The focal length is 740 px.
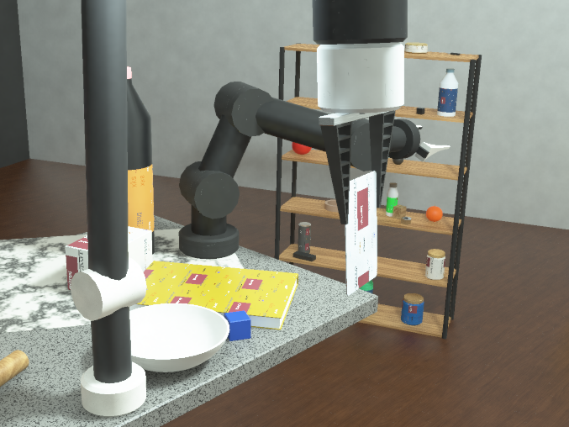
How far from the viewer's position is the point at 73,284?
0.782m

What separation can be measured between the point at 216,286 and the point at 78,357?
0.243 metres

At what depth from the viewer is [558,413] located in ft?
8.148

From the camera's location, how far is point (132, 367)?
2.753ft

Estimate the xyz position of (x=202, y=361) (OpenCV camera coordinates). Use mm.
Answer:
(-97, 177, 888)

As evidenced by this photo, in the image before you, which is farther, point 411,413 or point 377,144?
point 411,413

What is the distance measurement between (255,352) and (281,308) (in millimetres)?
99

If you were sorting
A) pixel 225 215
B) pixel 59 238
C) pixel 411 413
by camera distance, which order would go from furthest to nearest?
pixel 411 413 > pixel 59 238 > pixel 225 215

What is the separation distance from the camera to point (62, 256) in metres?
1.244

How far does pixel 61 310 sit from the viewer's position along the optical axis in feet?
3.447

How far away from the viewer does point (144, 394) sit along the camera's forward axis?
2.725 feet

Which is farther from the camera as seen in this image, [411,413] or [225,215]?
[411,413]

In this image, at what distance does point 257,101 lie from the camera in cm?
120.7

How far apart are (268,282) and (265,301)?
66 mm

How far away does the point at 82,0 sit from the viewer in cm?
68.3

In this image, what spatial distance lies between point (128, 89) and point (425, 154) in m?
0.519

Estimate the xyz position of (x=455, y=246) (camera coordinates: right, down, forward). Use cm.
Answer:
(65.7, 12.7, 284.9)
